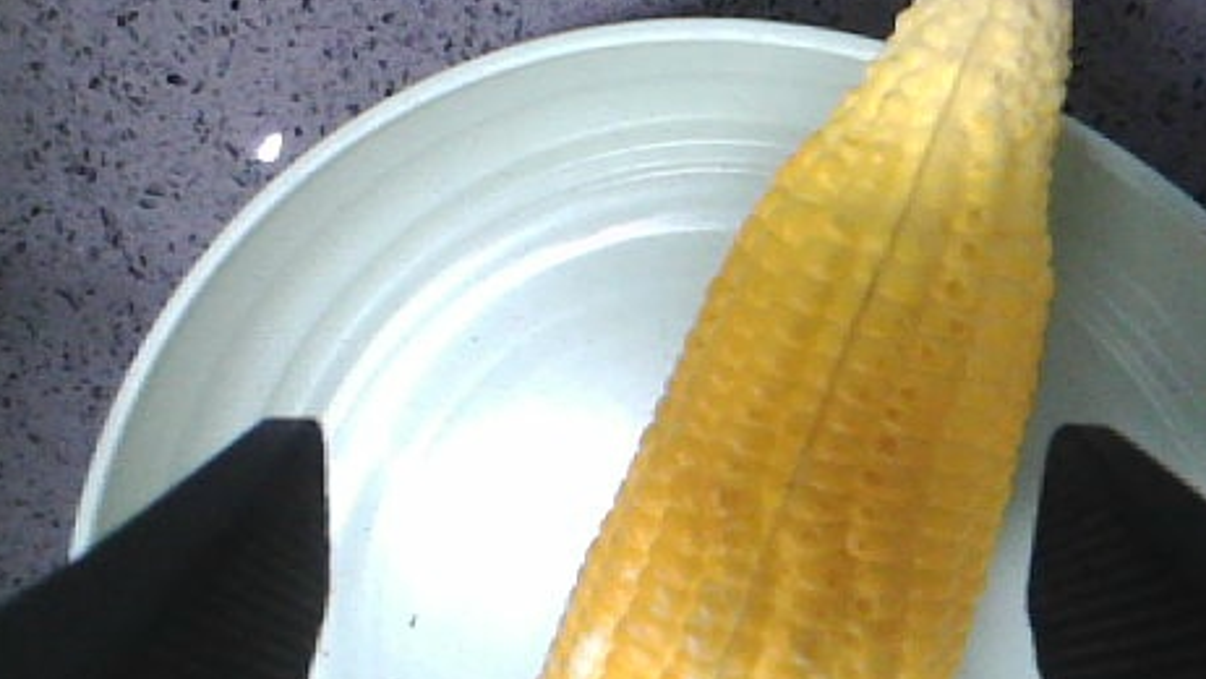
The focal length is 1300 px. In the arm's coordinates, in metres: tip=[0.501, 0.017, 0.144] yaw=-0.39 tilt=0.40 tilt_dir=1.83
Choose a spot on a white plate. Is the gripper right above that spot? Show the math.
White plate: pixel (468, 280)
Spot straight below the gripper: (734, 472)
Error right in the picture ≈ -0.054 m
Error up in the picture ≈ 0.012 m
Picture right, in the arm's axes = (cos(yaw), sin(yaw)) = (cos(-0.39), sin(-0.39)) = (0.925, -0.380)
Picture up, in the arm's axes = (-sin(yaw), cos(yaw)) = (0.380, 0.925)
Move = error right × picture right + error up × picture up = -0.054 × (0.925, -0.380) + 0.012 × (0.380, 0.925) = (-0.045, 0.032) m
Target = tip + move = (0.501, 0.017) + (-0.045, 0.032) = (0.456, 0.049) m
Distance to move = √((-0.045)² + 0.032²) = 0.055 m
Lined up (within 0.02 m)? 0.055 ≥ 0.02, so no
